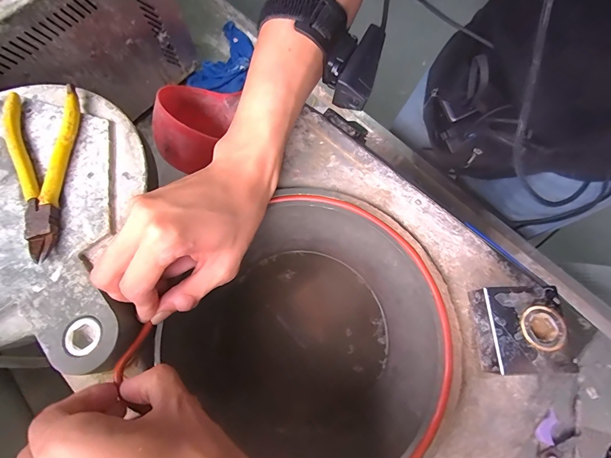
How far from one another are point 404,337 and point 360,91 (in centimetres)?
22.1

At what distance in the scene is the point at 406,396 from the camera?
26.8cm

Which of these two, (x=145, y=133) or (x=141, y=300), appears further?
(x=145, y=133)

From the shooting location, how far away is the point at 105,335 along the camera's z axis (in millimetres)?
211

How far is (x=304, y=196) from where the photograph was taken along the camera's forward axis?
0.893 feet

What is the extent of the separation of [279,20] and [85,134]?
182 mm

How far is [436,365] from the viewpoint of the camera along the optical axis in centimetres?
23.2

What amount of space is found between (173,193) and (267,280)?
0.617 ft

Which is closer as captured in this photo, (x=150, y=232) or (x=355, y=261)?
(x=150, y=232)

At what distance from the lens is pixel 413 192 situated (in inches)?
11.01

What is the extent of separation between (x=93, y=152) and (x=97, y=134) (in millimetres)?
17

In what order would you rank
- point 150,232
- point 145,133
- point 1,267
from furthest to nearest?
point 145,133 > point 1,267 > point 150,232

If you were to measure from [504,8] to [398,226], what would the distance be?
0.32 meters

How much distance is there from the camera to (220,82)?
1.869ft

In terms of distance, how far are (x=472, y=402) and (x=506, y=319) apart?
0.240 ft

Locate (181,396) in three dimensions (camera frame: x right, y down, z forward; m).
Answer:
(-0.070, 0.094, 0.185)

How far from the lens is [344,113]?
576 mm

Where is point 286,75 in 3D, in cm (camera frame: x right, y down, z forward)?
(-1.4, -11.7, 24.7)

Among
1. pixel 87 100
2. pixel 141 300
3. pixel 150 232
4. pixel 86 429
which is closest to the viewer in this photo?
pixel 86 429

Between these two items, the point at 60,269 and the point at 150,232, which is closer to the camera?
the point at 150,232

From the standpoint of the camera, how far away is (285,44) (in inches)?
9.83

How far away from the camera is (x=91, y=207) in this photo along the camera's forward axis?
243mm

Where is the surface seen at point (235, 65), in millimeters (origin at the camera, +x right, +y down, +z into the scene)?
(-128, -297, 585)
